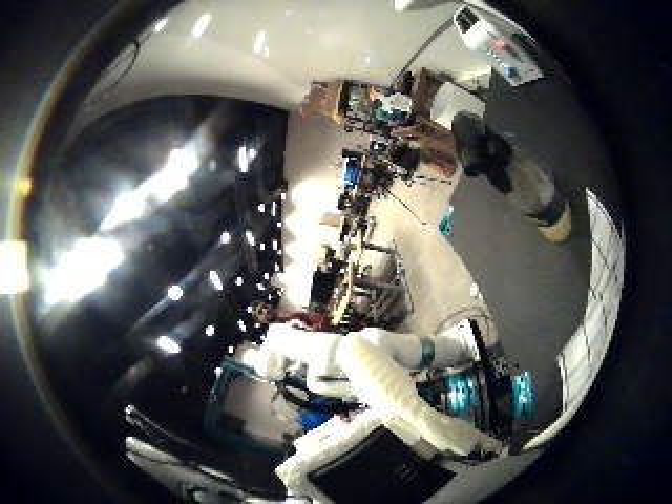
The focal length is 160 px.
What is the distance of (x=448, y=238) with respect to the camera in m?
0.465

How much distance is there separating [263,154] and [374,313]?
5.071 meters

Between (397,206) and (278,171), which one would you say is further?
(278,171)

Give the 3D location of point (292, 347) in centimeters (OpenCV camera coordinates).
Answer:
(-10.5, 25.4, 36.0)

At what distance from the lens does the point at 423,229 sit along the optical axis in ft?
6.323

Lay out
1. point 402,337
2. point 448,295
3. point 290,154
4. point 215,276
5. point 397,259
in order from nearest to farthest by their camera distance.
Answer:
point 402,337 → point 448,295 → point 397,259 → point 215,276 → point 290,154

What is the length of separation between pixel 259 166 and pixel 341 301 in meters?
4.305

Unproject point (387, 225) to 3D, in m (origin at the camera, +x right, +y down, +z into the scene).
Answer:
(1.132, -0.479, 3.273)

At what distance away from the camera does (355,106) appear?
94.3 centimetres

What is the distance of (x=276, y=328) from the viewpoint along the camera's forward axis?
1.409 feet

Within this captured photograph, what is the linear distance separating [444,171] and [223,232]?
449.1 cm

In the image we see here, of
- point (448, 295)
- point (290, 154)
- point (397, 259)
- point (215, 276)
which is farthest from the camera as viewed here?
point (290, 154)

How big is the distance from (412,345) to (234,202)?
448.1 cm

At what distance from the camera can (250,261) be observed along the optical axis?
492.0cm

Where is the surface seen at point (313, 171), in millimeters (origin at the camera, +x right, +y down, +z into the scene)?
(-674, -2587, 5003)

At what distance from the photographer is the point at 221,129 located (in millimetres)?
2377

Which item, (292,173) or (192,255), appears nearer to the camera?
(192,255)

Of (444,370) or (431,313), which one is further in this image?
(431,313)

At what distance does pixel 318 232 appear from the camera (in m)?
5.879

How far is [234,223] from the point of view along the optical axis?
3.796 meters

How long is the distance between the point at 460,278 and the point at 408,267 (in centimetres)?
96.4

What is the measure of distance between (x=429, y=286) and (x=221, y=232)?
14.184ft

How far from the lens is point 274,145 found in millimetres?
4327
